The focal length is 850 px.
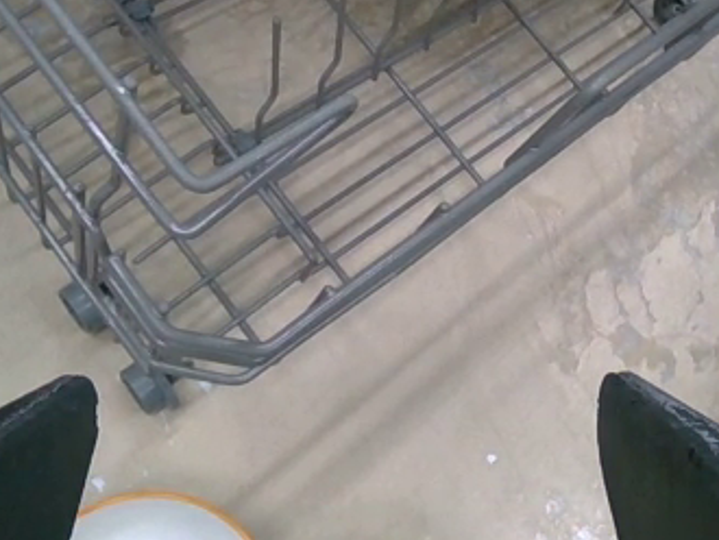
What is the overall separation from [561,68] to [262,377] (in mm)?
305

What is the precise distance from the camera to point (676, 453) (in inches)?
4.25

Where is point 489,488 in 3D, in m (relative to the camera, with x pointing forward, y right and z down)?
(0.476, 0.073, 0.123)

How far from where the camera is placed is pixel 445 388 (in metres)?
0.490

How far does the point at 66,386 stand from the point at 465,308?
38.8cm

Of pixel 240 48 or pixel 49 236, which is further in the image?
pixel 240 48

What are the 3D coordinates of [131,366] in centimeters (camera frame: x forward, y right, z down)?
(42.7, -11.3, 4.8)

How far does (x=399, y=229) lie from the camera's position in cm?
51.3

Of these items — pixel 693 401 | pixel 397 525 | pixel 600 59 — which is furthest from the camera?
pixel 600 59

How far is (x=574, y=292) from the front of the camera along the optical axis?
53.4cm

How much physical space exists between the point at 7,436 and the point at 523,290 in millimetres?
437

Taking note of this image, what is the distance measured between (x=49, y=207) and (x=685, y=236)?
40.6cm

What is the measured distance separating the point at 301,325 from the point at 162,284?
0.563ft

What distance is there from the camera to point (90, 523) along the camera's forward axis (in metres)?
0.379

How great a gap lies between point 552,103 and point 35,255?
0.342 metres

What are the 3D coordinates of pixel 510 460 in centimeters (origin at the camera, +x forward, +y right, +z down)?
(48.6, 8.7, 10.9)

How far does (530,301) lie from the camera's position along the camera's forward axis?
52.4 cm

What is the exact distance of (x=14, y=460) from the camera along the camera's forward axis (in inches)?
4.62

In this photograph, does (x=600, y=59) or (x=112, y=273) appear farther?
(x=600, y=59)

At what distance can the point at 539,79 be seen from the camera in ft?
1.907

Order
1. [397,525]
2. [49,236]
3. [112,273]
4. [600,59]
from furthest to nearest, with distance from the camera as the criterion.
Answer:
[600,59]
[397,525]
[49,236]
[112,273]

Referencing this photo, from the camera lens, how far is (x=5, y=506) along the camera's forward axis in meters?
0.114
